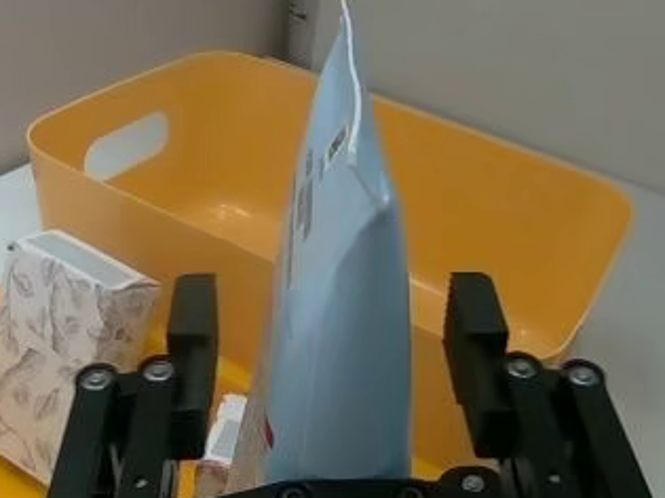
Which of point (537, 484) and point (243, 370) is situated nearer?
point (537, 484)

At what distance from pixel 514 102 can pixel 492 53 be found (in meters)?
0.05

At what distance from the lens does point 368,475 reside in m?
0.14

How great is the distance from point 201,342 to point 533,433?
0.206 ft

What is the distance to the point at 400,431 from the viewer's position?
0.464 ft

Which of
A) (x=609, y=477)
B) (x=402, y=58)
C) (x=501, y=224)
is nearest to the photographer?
(x=609, y=477)

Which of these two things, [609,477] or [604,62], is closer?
[609,477]

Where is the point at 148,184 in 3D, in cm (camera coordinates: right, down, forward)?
(-11.6, -4.1, 52.0)

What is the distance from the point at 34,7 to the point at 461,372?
0.47 m

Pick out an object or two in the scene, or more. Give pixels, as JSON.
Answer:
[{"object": "tube", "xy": [340, 247]}]

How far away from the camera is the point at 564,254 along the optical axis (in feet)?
1.58

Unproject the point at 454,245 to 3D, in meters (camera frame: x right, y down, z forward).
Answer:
(0.074, -0.002, 0.513)

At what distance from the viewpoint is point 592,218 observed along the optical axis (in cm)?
46.4

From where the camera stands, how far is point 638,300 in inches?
23.08

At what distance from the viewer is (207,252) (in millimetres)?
358

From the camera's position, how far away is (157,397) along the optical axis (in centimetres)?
15.0

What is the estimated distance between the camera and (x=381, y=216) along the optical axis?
12.7cm

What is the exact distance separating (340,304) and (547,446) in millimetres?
45
